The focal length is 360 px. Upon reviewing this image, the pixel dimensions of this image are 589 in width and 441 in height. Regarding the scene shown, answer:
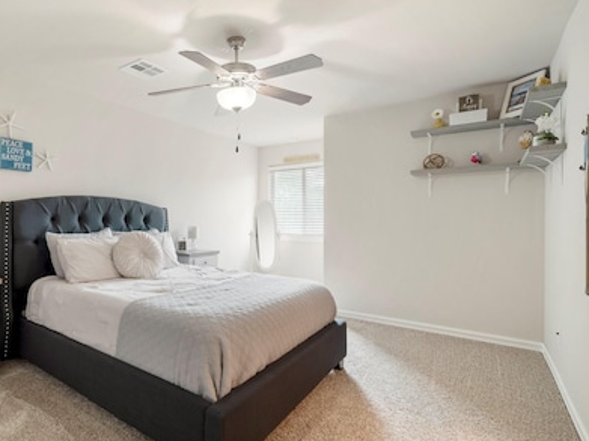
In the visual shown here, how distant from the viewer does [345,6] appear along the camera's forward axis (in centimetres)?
216

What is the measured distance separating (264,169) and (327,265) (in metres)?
2.24

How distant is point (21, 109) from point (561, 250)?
4.28 meters

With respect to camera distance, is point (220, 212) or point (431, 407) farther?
point (220, 212)

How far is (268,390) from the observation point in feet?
5.99

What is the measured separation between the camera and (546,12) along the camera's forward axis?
8.24ft

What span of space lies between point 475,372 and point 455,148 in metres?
2.08

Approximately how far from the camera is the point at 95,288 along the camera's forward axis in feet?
7.43

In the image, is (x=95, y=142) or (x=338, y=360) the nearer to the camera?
(x=338, y=360)

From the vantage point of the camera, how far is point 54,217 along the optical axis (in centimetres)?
282

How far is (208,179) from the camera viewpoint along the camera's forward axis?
4886 mm

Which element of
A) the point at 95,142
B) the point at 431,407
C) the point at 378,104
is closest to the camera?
the point at 431,407

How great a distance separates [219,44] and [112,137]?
1784 mm

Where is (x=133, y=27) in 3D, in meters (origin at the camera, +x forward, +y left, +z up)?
(2.11, 1.05, 1.25)

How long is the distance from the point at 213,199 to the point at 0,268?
2889 millimetres

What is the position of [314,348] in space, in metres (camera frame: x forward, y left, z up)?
(2.38, -0.09, -0.83)

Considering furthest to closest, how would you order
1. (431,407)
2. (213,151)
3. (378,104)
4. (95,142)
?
1. (213,151)
2. (378,104)
3. (95,142)
4. (431,407)

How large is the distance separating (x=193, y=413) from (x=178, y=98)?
295 cm

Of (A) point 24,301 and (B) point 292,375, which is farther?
(A) point 24,301

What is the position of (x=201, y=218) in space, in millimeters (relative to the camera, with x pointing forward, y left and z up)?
(4760, 1343, 23)

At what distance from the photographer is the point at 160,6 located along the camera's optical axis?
6.32ft

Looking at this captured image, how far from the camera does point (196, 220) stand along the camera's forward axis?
15.4ft
